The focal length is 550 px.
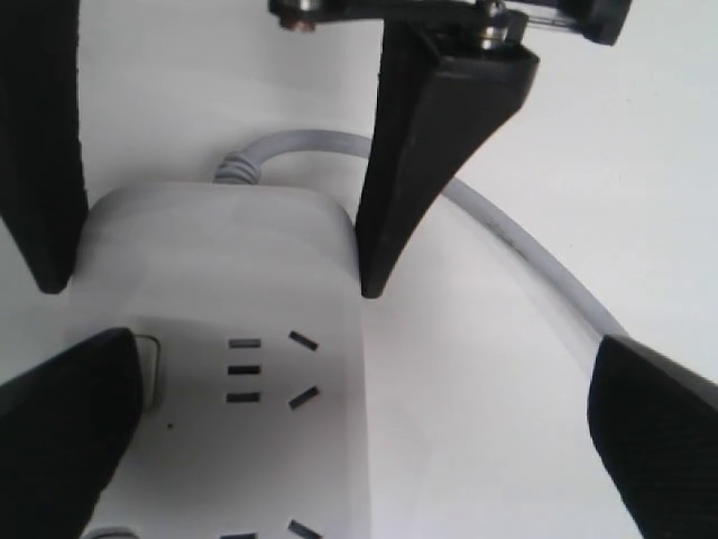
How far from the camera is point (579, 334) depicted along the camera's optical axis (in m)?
0.188

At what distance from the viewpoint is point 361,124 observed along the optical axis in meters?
0.201

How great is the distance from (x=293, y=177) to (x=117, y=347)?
0.092m

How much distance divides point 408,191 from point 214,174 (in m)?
0.081

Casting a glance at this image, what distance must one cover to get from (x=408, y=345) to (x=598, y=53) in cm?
15.4

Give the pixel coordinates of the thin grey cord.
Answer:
(527, 240)

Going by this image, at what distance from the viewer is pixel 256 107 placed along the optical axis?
19.5cm

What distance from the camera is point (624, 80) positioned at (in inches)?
9.19

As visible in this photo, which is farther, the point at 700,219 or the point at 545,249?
the point at 700,219

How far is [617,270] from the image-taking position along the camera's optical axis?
201 mm

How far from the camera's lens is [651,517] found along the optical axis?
0.327 ft

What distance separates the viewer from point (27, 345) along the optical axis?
0.154 m

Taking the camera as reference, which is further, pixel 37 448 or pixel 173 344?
pixel 173 344

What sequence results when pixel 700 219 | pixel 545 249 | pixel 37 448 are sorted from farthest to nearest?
1. pixel 700 219
2. pixel 545 249
3. pixel 37 448

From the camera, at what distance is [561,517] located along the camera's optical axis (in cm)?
16.7

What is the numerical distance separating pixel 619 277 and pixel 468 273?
0.189 ft

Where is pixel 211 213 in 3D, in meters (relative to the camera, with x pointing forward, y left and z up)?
(0.149, 0.039, 0.009)

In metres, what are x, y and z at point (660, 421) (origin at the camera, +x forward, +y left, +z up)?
(0.097, -0.052, -0.030)
